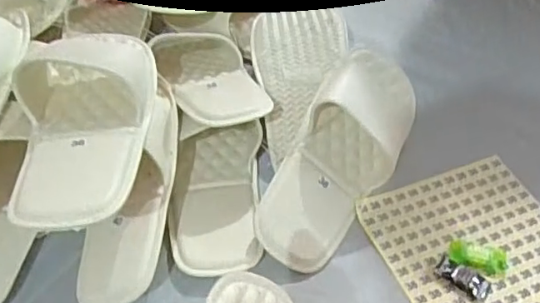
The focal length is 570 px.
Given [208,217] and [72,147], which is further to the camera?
[208,217]

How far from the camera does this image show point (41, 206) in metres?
0.40

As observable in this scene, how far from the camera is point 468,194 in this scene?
54.9 centimetres

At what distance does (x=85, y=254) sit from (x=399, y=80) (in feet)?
1.14

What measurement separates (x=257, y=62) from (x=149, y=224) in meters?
0.22

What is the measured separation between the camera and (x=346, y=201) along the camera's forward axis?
20.53 inches

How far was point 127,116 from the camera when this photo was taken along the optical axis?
477 mm

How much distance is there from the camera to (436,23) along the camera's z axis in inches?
28.89

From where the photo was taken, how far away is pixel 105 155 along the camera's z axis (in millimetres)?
442

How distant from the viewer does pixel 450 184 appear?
0.56 metres

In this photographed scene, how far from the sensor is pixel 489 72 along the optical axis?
2.226ft

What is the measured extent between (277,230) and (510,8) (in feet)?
1.64

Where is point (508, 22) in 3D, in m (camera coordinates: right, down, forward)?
(0.311, -0.169, 0.745)

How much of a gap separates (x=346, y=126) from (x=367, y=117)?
0.03 m

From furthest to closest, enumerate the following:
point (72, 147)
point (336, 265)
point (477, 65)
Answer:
point (477, 65) → point (336, 265) → point (72, 147)

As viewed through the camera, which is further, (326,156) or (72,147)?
(326,156)

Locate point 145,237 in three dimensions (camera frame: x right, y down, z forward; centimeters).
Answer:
(-10.1, 7.0, 46.4)

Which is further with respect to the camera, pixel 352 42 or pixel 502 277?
pixel 352 42

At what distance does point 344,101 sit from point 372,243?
0.13 meters

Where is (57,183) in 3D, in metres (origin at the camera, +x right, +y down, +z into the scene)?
(-0.155, 0.023, 0.420)

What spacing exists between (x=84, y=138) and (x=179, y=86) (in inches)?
5.39

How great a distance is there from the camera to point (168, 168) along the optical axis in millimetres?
499

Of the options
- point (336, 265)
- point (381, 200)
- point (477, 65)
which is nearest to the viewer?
point (336, 265)
